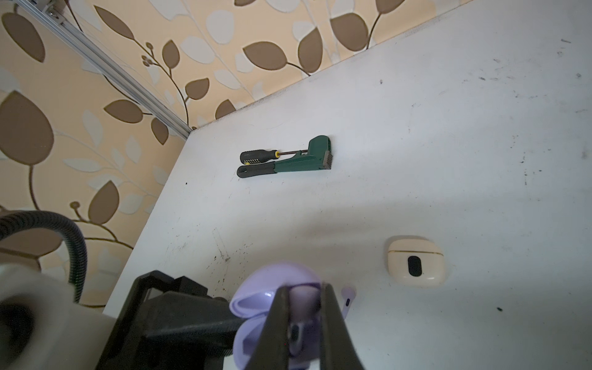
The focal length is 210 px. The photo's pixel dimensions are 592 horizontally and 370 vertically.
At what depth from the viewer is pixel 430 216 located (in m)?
0.250

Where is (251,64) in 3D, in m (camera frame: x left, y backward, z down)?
(0.138, -0.575, -0.302)

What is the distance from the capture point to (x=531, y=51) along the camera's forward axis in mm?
299

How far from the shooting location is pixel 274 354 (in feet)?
0.199

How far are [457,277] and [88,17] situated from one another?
90.8 centimetres

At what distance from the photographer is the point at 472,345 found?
0.597 feet

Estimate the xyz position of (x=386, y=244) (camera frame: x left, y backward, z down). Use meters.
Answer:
(-0.106, -0.257, 0.074)

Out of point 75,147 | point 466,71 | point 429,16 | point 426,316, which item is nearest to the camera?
point 426,316

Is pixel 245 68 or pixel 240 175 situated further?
pixel 245 68

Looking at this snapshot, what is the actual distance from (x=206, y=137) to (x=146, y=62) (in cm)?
24.9

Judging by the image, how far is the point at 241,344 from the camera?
10.2 centimetres

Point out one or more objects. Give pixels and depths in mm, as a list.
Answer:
- case (272, 277): 107 mm
- bud (347, 297): 245 mm

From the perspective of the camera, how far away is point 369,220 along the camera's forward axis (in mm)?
283

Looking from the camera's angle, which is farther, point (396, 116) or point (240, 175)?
point (240, 175)

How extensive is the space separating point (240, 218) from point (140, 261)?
0.300 m

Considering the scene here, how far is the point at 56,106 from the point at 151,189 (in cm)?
27.8

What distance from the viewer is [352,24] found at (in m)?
0.478

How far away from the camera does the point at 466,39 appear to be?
0.368 m
